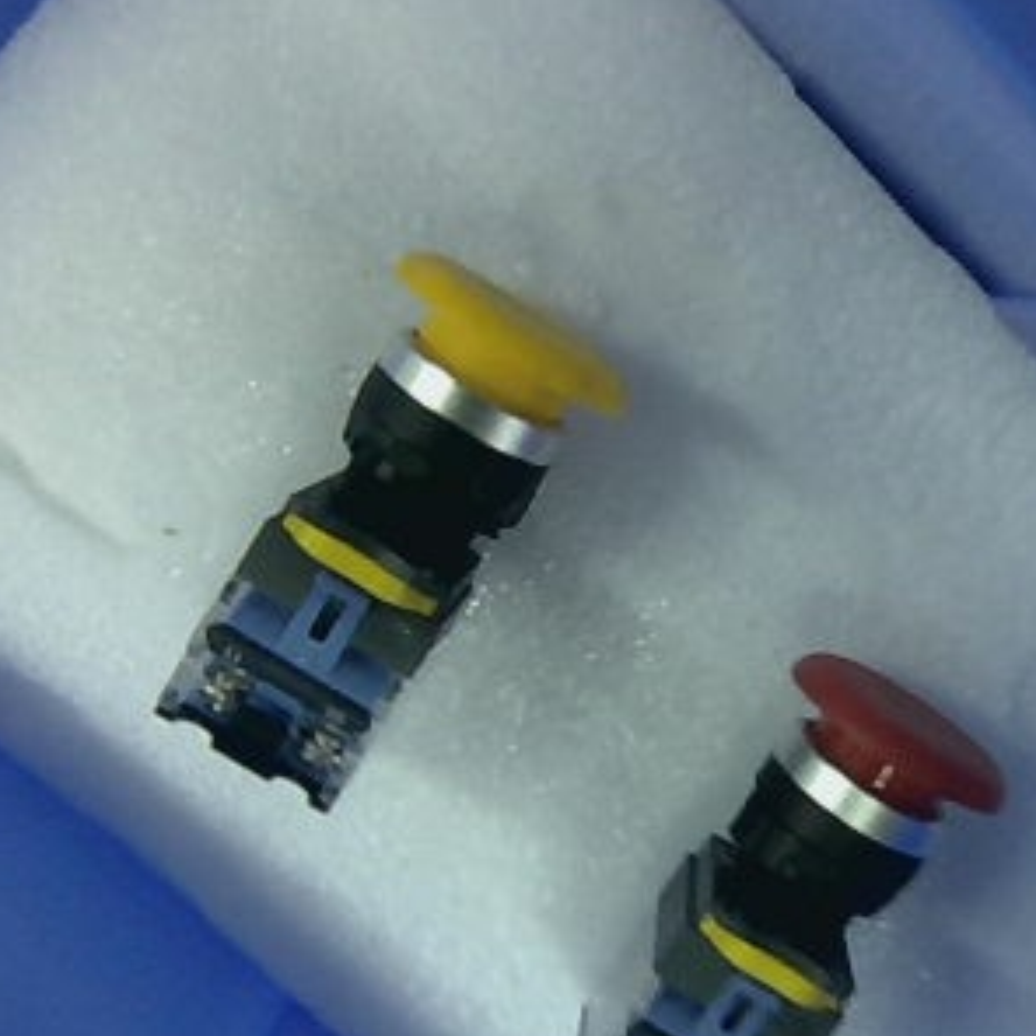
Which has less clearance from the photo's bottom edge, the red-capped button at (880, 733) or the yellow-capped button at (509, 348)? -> the red-capped button
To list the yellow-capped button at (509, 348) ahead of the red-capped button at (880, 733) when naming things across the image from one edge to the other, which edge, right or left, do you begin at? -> left
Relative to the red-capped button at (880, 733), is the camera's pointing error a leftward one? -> yes
